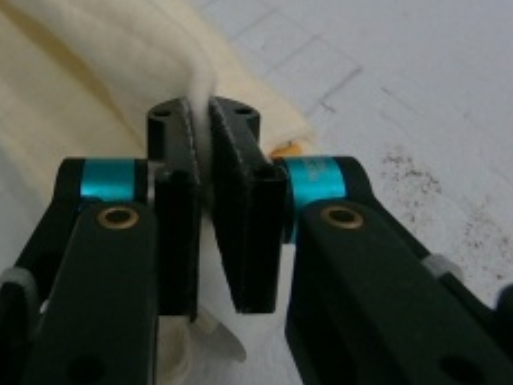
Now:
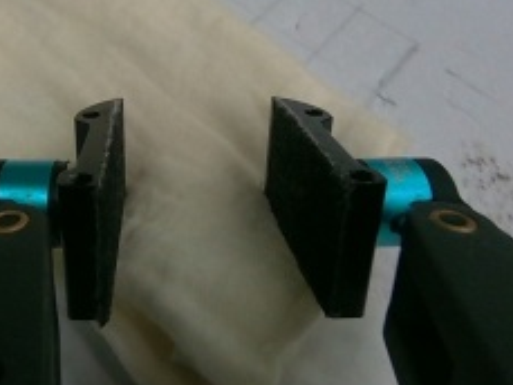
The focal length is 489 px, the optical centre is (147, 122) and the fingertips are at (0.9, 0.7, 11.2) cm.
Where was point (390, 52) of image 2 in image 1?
[338, 72]
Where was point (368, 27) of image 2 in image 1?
[322, 51]
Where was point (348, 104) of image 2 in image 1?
[293, 108]
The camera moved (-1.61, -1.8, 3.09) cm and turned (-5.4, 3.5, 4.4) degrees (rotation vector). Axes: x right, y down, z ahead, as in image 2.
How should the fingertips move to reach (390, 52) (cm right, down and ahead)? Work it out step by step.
Match in image 1: (338, 72)
Lens distortion: small
With the camera's turn undone = (338, 72) rotated by (5.4, -3.5, -4.4) degrees = (301, 13)
Parallax in x = 301 - 390 = -89 px
Pixels from centre = 301 - 147 = 154 px
Depth = (focal length * move right - pixels from centre * move ahead) / parallax = (489 * (-1.61) - 154 * 3.09) / (-89) = (-787.29 - 475.86) / (-89) = -1263.15 / (-89) = 14.2 cm
Right of the camera = (x - centre x) * depth / focal length = (390 - 147) * 14.2 / 489 = 7.1 cm
Down from the camera = (y - centre y) * depth / focal length = (52 - 122) * 14.2 / 489 = -2.0 cm
From the fingertips = (right, down, depth) - fingertips = (7.1, -2.0, 14.2) - (0.9, 0.7, 11.2) = (6.2, -2.7, 3.0) cm
Between the fingers? no
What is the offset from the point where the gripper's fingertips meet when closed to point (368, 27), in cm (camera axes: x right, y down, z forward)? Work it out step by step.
Match in image 1: (322, 51)
Lens distortion: small
With the camera's turn undone = (322, 51) rotated by (5.4, -3.5, -4.4) degrees = (284, -7)
Parallax in x = 284 - 368 = -84 px
Pixels from centre = 284 - 147 = 137 px
Depth = (focal length * move right - pixels from centre * move ahead) / parallax = (489 * (-1.61) - 137 * 3.09) / (-84) = (-787.29 - 423.33) / (-84) = -1210.62 / (-84) = 14.4 cm
Right of the camera = (x - centre x) * depth / focal length = (368 - 147) * 14.4 / 489 = 6.5 cm
Down from the camera = (y - centre y) * depth / focal length = (27 - 122) * 14.4 / 489 = -2.8 cm
From the fingertips = (right, down, depth) - fingertips = (6.5, -2.8, 14.4) - (0.9, 0.7, 11.2) = (5.6, -3.5, 3.2) cm
Between the fingers? no
